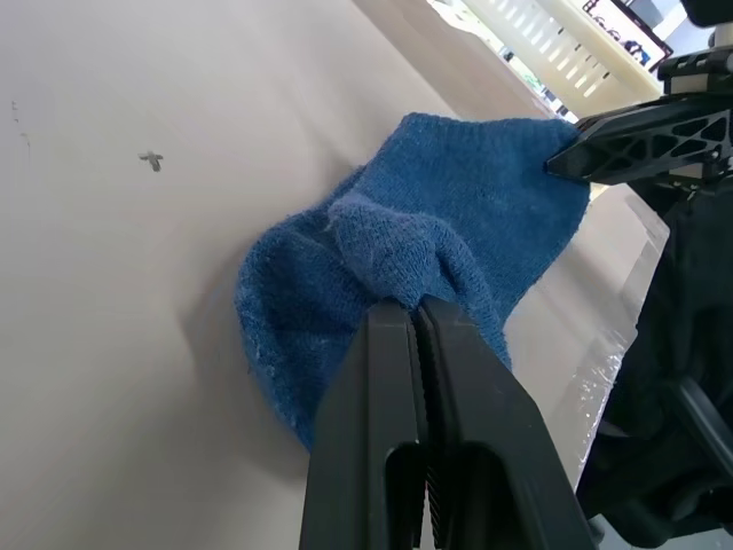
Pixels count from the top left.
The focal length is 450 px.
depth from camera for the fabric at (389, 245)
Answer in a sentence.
Along the camera's viewing axis, the fabric at (389, 245) is 4.0 inches out.
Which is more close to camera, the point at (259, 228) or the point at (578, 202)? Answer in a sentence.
The point at (259, 228) and the point at (578, 202) differ in depth, and the closer of them is the point at (259, 228).
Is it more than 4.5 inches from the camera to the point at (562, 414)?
yes
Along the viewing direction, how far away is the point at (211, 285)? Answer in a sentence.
In this image, the depth of the point at (211, 285) is roughly 5.3 inches.
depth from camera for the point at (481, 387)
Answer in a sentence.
Seen from the camera, the point at (481, 387) lies at a depth of 2.6 inches.
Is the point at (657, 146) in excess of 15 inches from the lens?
no
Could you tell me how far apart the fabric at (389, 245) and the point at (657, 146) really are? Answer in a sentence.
The straight-line distance between the fabric at (389, 245) and the point at (657, 146) is 5.4 inches.
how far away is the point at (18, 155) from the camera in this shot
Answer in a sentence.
The point at (18, 155) is at a depth of 4.9 inches.
